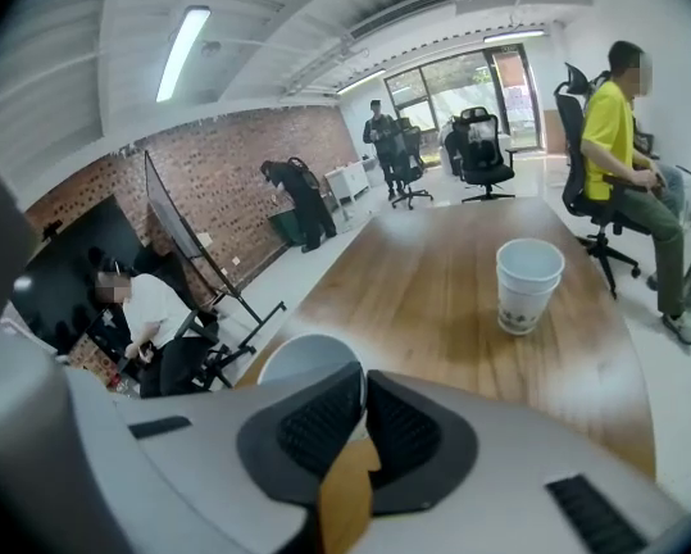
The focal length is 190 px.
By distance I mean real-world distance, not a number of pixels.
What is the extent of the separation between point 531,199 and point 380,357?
2.082ft

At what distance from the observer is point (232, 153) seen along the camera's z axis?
2482mm

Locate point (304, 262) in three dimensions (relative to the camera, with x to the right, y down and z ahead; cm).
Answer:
(-56.3, -19.9, 262.1)

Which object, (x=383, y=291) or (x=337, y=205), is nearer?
(x=383, y=291)

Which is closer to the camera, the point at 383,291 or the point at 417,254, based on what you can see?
the point at 383,291

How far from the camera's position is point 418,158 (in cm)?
227.0

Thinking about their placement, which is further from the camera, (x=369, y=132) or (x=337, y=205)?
(x=337, y=205)

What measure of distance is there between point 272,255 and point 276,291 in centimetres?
107.9

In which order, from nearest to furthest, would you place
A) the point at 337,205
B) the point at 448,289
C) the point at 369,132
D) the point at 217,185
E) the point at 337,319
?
the point at 448,289 < the point at 337,319 < the point at 217,185 < the point at 369,132 < the point at 337,205

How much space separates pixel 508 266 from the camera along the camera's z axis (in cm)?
18.9

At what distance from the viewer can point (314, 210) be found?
2.652 m

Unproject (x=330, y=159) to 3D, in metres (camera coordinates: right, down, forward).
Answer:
(-0.396, -2.749, 4.088)

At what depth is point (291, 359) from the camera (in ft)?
0.386

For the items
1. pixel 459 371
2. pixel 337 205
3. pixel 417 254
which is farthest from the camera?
pixel 337 205

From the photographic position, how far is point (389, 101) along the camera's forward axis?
376.8 centimetres

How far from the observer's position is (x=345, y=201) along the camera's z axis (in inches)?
167.96

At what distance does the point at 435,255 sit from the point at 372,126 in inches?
130.61

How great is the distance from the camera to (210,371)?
4.384 feet

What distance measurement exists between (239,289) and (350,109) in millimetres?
5255

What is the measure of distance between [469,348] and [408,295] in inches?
5.82

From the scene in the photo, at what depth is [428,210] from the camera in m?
0.606

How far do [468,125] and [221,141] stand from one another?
339.5 centimetres

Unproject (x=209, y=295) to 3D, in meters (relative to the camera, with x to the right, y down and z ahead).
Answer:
(-1.884, 0.274, 2.412)
